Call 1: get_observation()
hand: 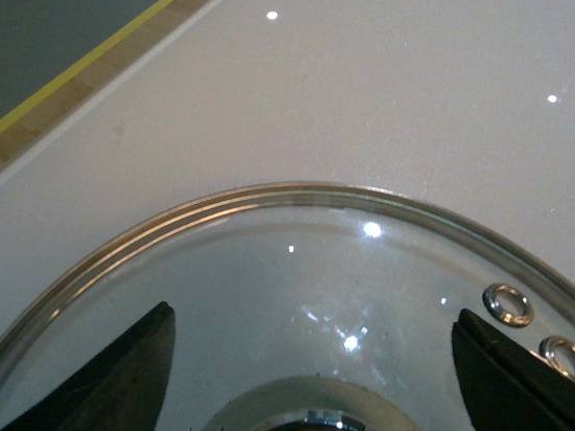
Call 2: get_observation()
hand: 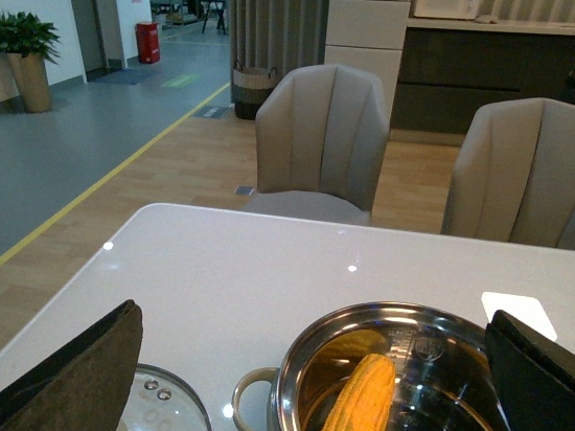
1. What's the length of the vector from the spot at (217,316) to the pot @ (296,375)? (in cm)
about 28.1 cm
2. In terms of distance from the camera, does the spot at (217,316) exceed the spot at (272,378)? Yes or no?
yes
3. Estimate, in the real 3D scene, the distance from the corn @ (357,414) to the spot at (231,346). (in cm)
about 26.4 cm
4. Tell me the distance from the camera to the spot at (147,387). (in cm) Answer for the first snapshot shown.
about 8.3 cm
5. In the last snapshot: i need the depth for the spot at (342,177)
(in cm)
about 155.7 cm
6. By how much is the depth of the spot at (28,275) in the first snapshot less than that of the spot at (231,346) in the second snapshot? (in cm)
38.3 cm
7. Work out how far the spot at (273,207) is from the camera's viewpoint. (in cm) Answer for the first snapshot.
about 19.0 cm
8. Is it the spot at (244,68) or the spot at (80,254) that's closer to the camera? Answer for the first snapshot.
the spot at (80,254)
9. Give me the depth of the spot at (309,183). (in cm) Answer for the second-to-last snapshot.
about 19.3 cm
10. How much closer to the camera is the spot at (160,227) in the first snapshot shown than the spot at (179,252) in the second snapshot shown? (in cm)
56.4 cm
